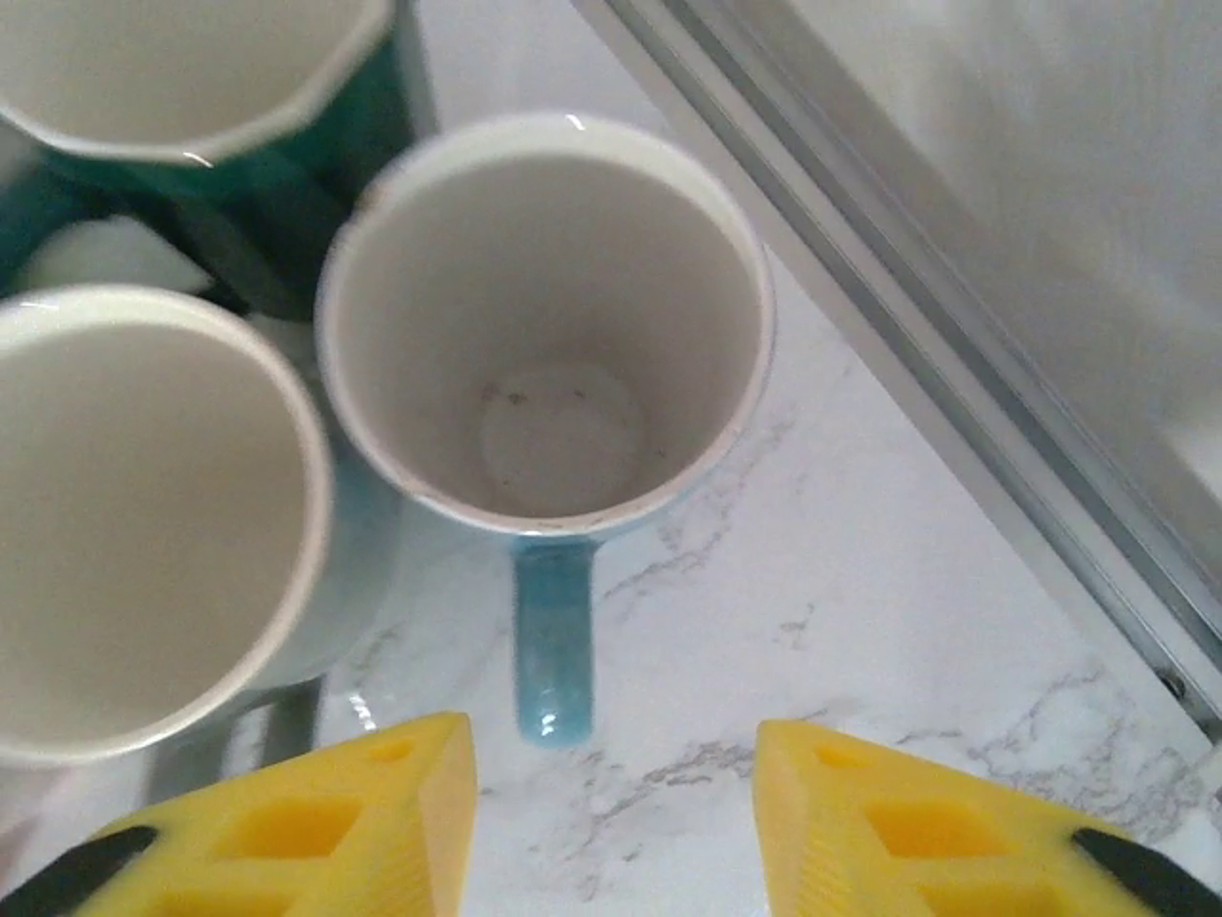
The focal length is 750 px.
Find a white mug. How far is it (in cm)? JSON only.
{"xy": [197, 549], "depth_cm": 20.5}
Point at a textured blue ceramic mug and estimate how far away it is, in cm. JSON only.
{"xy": [545, 306], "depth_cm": 20.0}
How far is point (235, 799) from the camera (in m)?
0.069
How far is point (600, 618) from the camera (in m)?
0.225
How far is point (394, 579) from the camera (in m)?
0.225
